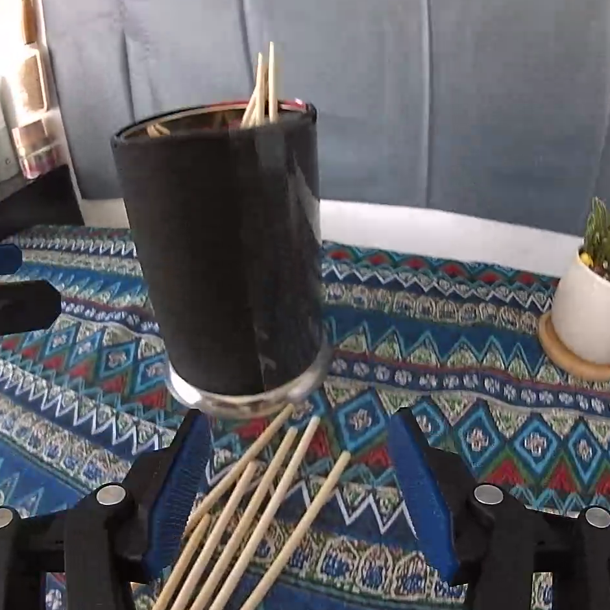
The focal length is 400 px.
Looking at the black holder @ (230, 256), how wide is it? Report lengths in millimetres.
94 millimetres
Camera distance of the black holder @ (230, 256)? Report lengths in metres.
0.178 metres
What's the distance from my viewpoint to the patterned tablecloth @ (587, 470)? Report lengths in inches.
6.9 inches
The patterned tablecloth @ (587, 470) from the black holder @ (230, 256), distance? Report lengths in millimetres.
232 millimetres
